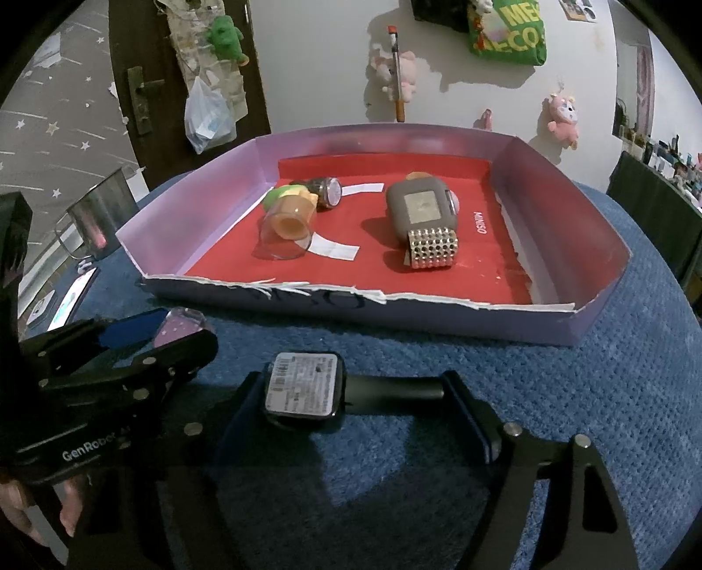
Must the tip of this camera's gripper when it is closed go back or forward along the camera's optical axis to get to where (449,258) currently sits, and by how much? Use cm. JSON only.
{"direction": "forward", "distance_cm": 2.9}

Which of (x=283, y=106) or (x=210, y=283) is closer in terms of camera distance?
(x=210, y=283)

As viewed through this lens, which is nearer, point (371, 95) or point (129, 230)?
point (129, 230)

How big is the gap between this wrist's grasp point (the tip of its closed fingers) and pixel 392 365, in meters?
0.02

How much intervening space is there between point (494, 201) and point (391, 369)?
0.673 ft

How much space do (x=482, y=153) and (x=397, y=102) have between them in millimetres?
882

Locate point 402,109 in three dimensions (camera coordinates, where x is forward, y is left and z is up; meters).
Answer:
(0.857, -0.202, 0.779)

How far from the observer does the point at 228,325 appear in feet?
0.52

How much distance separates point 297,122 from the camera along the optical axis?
1.12 m

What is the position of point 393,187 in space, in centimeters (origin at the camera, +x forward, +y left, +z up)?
(18.2, -3.0, 8.5)

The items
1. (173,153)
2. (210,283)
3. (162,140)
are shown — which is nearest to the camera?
(210,283)

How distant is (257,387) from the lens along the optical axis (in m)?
0.10

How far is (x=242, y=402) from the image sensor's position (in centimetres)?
8.8

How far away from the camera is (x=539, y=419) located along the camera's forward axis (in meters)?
0.10

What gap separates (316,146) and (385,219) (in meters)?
0.14

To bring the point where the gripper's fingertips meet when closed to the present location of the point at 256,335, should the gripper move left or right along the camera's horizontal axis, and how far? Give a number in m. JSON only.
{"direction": "left", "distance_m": 0.057}

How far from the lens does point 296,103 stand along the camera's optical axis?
3.410 feet

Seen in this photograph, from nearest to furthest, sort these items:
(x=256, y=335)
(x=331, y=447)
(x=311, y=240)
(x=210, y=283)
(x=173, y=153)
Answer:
(x=331, y=447) < (x=210, y=283) < (x=256, y=335) < (x=311, y=240) < (x=173, y=153)

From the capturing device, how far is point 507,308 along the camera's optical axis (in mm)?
98

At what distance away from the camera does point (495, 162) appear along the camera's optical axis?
0.23 m

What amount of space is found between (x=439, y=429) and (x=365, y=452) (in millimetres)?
34

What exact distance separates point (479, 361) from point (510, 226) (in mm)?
141

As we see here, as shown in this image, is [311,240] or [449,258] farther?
[311,240]

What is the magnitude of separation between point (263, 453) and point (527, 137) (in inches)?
54.72

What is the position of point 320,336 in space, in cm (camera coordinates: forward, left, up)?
(14.6, 1.7, -1.7)

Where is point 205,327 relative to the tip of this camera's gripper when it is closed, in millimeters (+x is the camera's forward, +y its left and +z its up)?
(13, 87, 23)

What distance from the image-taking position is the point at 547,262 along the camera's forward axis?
0.527 ft
